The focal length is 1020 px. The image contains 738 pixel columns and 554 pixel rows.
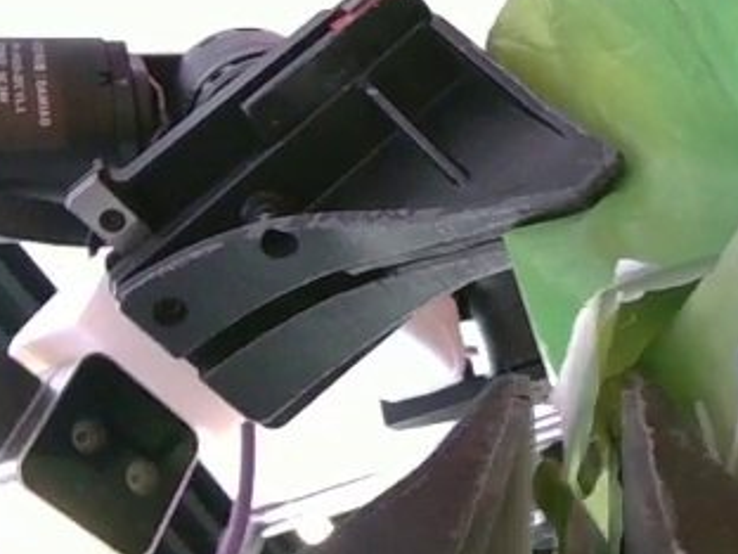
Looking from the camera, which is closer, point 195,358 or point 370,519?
point 370,519

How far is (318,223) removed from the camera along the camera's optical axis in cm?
22.5

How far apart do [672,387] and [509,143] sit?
0.084m

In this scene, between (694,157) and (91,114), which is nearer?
(694,157)

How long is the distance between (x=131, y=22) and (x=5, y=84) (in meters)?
0.771

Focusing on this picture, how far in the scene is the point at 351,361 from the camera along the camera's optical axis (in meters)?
0.260

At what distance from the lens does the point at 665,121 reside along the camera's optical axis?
0.185 m

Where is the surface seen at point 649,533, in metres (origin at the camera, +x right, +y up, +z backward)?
(0.026, -0.024, -0.092)

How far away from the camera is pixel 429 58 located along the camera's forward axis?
241 millimetres

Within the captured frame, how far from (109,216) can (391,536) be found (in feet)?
0.611

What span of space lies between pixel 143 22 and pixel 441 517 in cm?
101.0

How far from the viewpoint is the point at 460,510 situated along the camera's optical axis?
0.092 meters

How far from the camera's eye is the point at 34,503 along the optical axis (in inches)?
10.13

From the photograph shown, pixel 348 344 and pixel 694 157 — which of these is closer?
pixel 694 157

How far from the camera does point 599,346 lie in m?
0.140

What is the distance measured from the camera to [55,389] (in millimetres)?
269

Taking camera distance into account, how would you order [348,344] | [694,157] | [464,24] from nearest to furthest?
1. [694,157]
2. [348,344]
3. [464,24]

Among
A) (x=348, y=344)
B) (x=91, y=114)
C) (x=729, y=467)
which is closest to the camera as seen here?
(x=729, y=467)

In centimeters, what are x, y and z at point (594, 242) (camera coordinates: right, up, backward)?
(4.2, 0.6, -18.3)

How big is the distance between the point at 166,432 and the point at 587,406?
0.177 metres

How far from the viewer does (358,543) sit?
8.6cm

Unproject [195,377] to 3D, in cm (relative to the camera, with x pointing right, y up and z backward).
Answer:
(-4.4, -2.6, -28.3)

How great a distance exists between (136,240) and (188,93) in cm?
7.7
